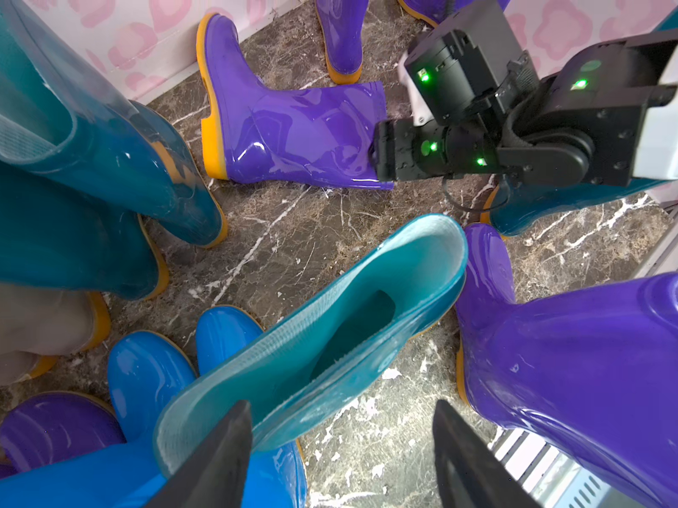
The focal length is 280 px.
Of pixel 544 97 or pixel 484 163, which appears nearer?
pixel 544 97

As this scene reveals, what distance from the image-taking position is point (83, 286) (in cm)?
25.7

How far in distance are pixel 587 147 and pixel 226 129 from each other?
0.386 meters

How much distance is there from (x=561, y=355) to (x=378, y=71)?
0.481m

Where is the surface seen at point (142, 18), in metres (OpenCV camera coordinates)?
(-0.283, -0.319, 0.410)

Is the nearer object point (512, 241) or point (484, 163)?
point (484, 163)

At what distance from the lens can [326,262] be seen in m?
0.422

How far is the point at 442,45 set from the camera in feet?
0.674

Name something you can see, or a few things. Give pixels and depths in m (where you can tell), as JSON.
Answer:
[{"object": "dark teal boot", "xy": [340, 316]}, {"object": "purple boot", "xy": [295, 132], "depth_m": 0.411}]

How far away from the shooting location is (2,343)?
0.256 m

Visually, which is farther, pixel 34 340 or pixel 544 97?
pixel 34 340

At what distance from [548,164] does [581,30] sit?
485mm

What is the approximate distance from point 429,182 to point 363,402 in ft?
1.067

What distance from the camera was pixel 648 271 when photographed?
44.5 centimetres

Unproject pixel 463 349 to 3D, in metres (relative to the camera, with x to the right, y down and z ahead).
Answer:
(0.164, 0.118, 0.373)

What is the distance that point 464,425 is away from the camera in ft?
0.259

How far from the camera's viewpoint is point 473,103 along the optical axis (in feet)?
0.720

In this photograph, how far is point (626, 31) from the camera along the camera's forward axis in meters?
0.432
